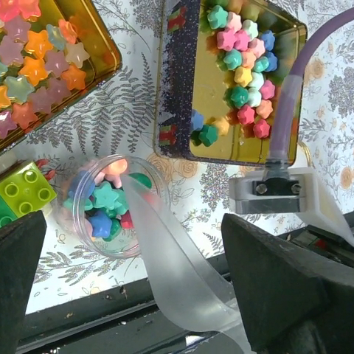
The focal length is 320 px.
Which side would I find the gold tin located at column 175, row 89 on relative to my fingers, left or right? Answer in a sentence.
To bring the tool in line with the gold tin located at column 175, row 89, nudge it right.

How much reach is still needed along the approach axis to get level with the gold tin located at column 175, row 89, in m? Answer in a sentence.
The fingertips would draw even with the gold tin located at column 175, row 89 after a forward move of 0.179 m.

